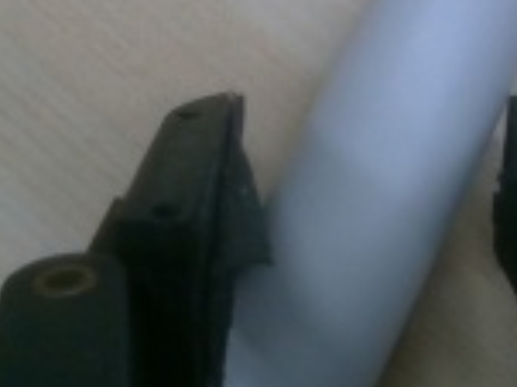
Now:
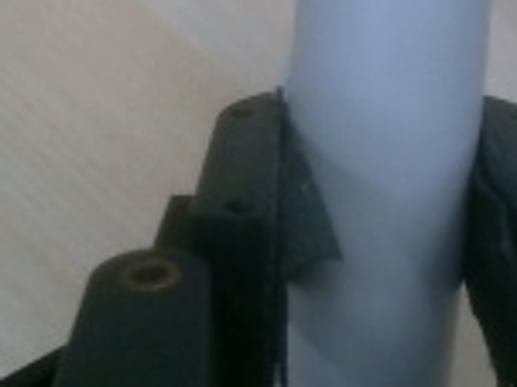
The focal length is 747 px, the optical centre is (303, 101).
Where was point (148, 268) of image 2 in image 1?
on the gripper
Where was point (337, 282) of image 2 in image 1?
moved
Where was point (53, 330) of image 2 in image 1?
out of view
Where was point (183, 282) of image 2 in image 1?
on the gripper
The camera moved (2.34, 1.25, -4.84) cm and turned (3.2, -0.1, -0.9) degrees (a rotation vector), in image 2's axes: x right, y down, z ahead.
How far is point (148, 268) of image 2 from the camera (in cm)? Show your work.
In image 1: it moves with the camera, so can't triangulate
Estimated depth ≈ 7.0 cm
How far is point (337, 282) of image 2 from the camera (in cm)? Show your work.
In image 1: it moved, so can't triangulate
Estimated depth ≈ 8.9 cm
